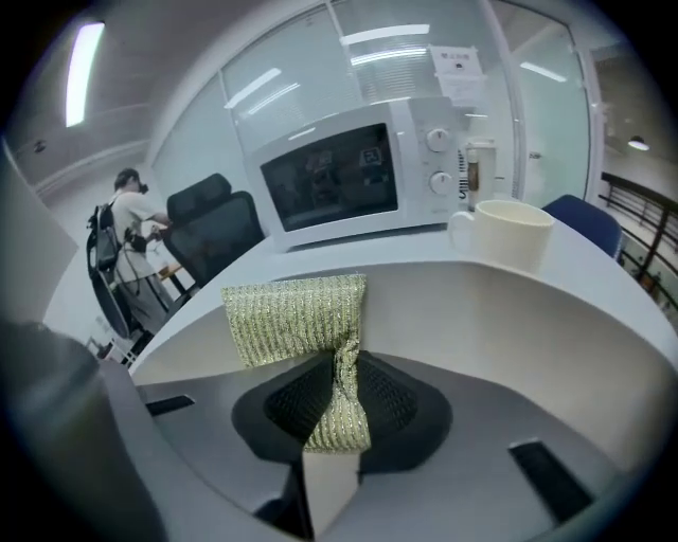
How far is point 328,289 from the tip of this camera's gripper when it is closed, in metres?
0.041

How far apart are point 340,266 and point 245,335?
0.195 meters

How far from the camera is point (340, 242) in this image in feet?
1.193

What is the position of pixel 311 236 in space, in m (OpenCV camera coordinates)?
(-0.073, -0.083, 0.366)

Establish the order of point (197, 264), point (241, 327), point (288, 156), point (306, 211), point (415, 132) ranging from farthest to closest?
point (197, 264) → point (306, 211) → point (288, 156) → point (415, 132) → point (241, 327)

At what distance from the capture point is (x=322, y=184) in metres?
0.297

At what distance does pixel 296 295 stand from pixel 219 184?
93.3cm

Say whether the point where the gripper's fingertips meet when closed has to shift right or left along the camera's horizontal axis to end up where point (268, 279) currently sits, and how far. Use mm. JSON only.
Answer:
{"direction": "left", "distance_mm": 144}

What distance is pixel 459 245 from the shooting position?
0.173m

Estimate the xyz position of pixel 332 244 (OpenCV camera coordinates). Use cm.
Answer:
(-2.6, -6.6, 37.0)

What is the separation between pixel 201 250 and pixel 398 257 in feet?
2.840

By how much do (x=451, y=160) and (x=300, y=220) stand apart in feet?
1.073

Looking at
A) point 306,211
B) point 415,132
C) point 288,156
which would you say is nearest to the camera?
point 415,132

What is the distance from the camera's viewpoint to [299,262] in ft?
1.116

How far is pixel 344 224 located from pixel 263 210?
0.671ft

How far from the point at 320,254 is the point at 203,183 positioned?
2.642 ft

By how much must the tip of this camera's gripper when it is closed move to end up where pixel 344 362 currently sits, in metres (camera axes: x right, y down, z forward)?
(0.008, 0.009, -0.005)

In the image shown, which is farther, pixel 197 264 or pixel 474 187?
pixel 197 264

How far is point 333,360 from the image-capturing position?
10.1 cm

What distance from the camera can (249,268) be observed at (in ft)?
1.303

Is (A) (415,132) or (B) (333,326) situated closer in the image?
(B) (333,326)

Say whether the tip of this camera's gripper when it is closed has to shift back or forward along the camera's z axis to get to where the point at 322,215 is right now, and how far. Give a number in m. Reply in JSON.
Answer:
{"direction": "forward", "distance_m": 0.229}

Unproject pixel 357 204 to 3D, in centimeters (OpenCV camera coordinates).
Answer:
(2.8, -13.5, 30.7)

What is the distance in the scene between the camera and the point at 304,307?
104mm

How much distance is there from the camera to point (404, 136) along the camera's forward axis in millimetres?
208

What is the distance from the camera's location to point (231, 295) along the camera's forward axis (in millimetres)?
103

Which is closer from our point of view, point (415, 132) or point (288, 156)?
point (415, 132)
